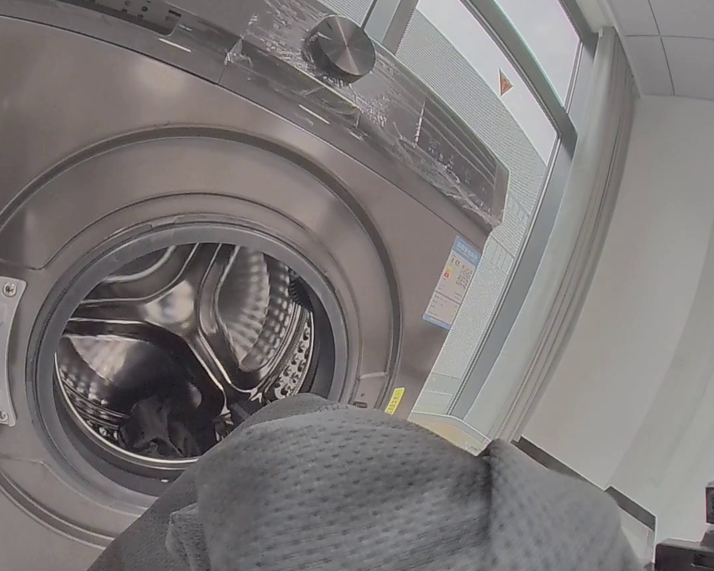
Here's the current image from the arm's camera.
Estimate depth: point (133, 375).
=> ~49.9 centimeters
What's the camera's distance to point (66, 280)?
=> ~20.2 centimeters
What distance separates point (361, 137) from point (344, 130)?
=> ~1.8 centimeters
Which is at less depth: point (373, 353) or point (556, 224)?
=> point (373, 353)
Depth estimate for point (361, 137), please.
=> ~31.0 centimeters
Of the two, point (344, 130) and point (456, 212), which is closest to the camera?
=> point (344, 130)
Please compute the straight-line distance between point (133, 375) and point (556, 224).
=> ~213.8 centimeters
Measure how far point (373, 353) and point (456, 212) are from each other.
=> ~19.3 centimeters
